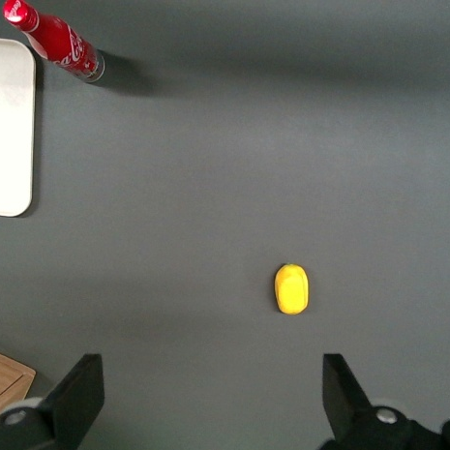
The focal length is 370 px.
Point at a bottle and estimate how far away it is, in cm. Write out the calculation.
Location: (54, 39)
Edges: (40, 54), (66, 24)
Span in the image = sqrt((66 - 40)^2 + (54 - 24)^2) = 40 px
Real span: about 4.9 cm
Depth = focal length * real span / span in the image = 370 * 4.9 / 40 = 45.3 cm
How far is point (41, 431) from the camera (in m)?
0.09
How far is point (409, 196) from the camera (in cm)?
58.5
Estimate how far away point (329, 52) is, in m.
0.56
